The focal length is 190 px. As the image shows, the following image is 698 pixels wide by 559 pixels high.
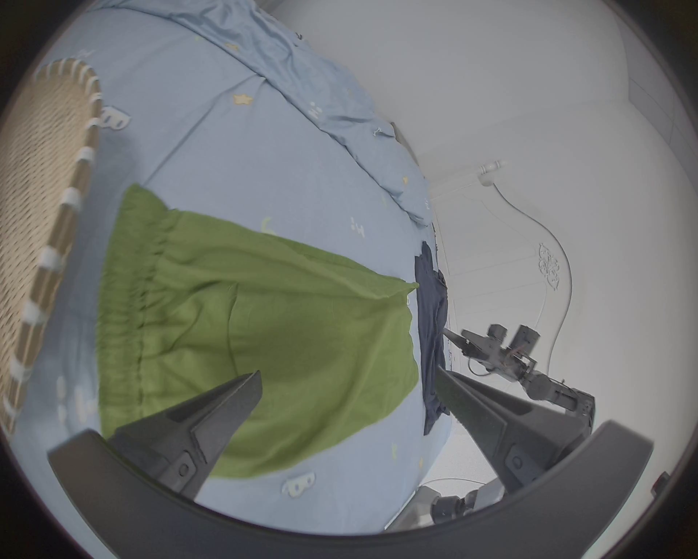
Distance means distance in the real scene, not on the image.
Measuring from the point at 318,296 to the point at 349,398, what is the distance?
0.125m

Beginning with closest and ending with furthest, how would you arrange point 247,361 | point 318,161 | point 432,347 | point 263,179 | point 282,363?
point 247,361 → point 282,363 → point 263,179 → point 318,161 → point 432,347

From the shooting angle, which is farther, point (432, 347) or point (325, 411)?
point (432, 347)

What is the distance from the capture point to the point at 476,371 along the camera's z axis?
723 mm

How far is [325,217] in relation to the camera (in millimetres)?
299

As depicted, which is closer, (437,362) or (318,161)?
(318,161)

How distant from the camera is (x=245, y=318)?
0.150 meters

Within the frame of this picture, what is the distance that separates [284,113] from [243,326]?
1.210 ft

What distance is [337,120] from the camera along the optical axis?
357mm

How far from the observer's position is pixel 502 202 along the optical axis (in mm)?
820

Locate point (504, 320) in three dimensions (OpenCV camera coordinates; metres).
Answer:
(0.714, 0.189, 0.706)

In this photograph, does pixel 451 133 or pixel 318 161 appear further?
pixel 451 133

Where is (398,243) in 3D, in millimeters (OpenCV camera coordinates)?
(142, -106, 531)

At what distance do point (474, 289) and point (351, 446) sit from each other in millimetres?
892

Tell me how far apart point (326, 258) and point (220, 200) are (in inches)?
6.05

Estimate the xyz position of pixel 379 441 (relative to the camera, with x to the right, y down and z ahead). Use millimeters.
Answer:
(56, 297, 278)

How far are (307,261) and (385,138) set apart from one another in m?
0.549

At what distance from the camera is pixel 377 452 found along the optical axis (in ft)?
0.873

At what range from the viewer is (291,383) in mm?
158

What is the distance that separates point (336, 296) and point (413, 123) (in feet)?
5.205

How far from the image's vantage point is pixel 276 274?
0.178 m

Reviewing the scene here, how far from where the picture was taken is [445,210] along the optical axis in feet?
3.441

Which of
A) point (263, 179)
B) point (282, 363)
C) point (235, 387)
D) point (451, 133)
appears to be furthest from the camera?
point (451, 133)
